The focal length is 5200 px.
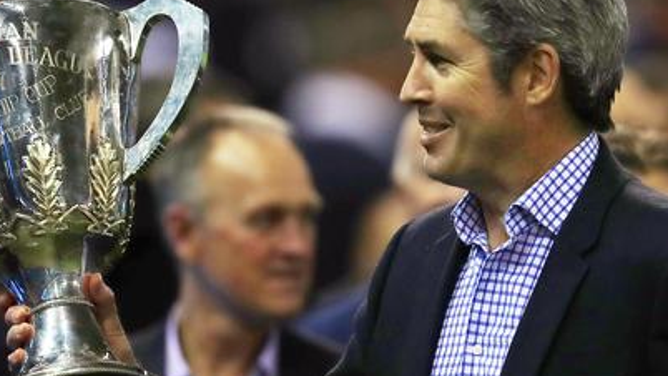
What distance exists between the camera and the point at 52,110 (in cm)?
874

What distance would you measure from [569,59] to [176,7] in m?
0.67

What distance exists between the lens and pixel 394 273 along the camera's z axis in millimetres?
9453

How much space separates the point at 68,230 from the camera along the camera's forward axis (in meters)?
8.71

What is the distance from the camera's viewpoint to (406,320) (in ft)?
30.2

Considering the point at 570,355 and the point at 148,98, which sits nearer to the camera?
the point at 570,355

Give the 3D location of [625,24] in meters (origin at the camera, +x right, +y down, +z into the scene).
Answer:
(0.50, -0.28, 8.91)

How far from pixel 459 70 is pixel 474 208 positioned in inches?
14.0

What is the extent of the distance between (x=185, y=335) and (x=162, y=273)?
66.8 inches

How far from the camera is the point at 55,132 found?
873 cm

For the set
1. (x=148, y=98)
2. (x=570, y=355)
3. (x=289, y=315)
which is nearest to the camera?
(x=570, y=355)

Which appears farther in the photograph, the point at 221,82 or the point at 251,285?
the point at 221,82

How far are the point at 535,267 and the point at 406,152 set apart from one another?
7.84 meters

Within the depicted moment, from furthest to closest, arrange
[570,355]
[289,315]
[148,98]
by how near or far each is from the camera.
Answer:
[148,98]
[289,315]
[570,355]

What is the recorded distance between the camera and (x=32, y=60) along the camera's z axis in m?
8.75

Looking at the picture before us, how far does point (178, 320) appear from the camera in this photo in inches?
536

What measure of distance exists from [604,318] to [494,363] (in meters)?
0.25

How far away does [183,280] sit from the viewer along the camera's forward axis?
45.4 ft

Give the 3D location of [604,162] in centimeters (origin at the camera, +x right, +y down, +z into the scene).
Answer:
(47, -4, 902)

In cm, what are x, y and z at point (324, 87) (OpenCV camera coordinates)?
(-5, -55, 2849)

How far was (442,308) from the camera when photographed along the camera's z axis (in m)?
9.06

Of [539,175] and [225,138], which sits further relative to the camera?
[225,138]

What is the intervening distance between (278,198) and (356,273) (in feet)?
13.7
